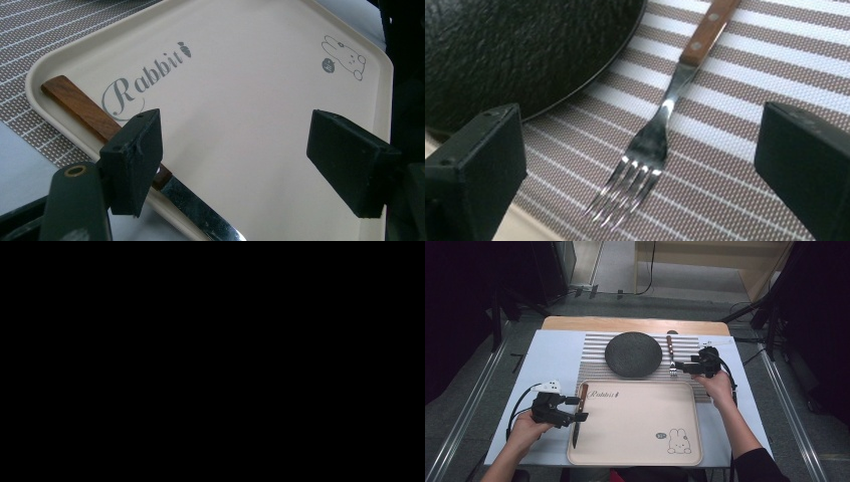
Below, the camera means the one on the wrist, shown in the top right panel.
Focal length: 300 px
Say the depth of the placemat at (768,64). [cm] The depth is 18.5 cm.
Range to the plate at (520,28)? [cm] It's roughly 23.6 cm from the lens.
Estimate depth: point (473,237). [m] 0.068 m from the camera.
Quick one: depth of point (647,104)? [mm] It's roughly 190 mm from the lens.
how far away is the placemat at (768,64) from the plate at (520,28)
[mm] About 183 mm, straight-line.
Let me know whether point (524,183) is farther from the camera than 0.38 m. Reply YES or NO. NO
